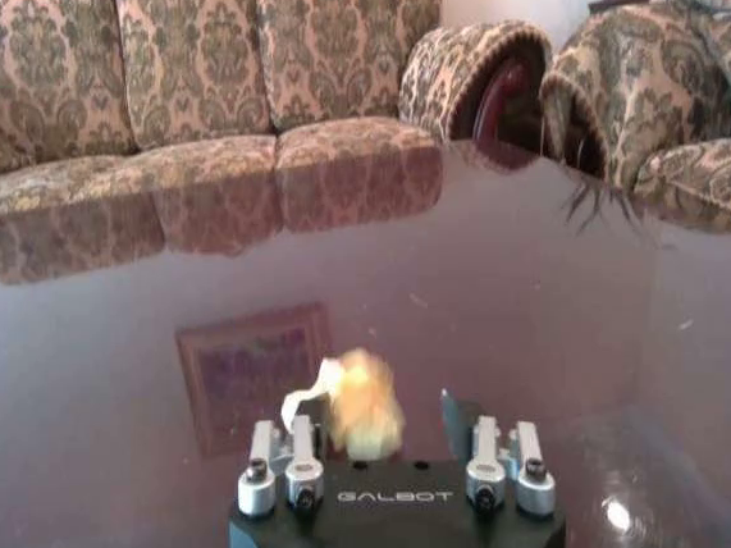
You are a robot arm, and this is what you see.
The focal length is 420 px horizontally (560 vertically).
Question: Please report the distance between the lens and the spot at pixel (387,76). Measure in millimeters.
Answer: 1721 millimeters.

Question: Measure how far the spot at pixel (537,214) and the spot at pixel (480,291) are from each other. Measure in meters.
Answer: 0.207 meters.

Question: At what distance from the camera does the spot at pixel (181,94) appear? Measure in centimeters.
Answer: 161.7 centimeters.

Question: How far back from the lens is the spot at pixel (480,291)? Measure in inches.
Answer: 15.6 inches.

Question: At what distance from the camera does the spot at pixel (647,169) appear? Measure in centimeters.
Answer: 96.9 centimeters.

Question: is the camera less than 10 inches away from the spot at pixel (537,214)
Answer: No.

